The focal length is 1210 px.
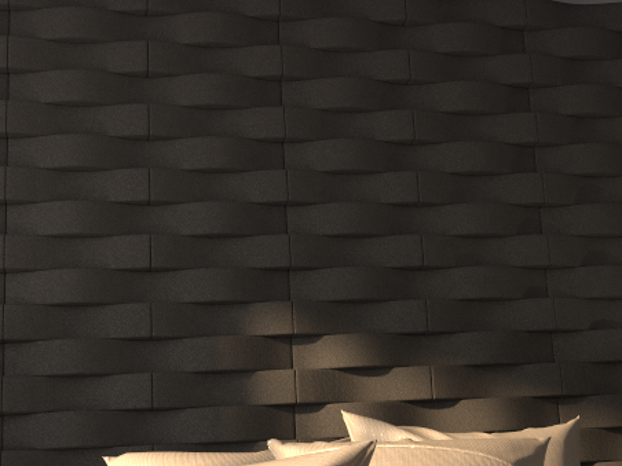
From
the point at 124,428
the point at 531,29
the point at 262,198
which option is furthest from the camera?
the point at 531,29

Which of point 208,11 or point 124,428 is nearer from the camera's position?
point 124,428

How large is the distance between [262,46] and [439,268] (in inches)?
34.1

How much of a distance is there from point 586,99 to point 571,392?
3.10ft

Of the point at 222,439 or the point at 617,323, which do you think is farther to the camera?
the point at 617,323

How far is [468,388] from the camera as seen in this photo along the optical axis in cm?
354

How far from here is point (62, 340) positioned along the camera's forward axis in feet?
11.1

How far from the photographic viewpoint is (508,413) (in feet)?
11.5

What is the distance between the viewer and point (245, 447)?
11.2 ft

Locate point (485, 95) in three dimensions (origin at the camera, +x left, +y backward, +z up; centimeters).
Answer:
(-55, -377, 43)

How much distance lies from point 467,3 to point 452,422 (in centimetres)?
135

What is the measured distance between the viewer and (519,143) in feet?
12.4

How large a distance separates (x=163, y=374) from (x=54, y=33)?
106cm

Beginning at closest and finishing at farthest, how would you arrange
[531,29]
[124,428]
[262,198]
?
[124,428] → [262,198] → [531,29]

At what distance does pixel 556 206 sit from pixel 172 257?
1202mm

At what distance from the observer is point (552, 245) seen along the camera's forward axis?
3678 millimetres

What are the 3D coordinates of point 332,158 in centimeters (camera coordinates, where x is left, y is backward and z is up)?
(-7, -364, 22)

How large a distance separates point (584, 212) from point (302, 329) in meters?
0.97

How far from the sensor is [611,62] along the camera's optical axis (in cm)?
390

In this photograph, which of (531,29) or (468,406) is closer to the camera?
(468,406)

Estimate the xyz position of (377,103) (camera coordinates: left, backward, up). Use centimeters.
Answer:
(-21, -373, 40)

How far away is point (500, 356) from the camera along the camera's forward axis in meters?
3.55

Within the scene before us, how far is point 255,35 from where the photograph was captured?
373 centimetres
